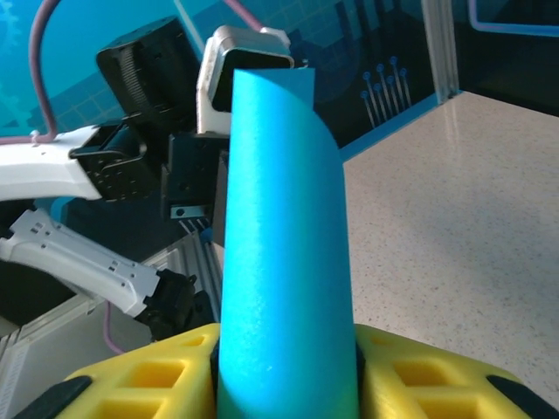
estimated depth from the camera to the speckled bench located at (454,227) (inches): 21.7
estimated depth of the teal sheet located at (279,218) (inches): 2.8
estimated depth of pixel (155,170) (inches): 11.7
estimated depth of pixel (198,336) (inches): 3.2
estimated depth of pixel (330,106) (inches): 32.1
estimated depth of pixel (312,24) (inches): 27.9
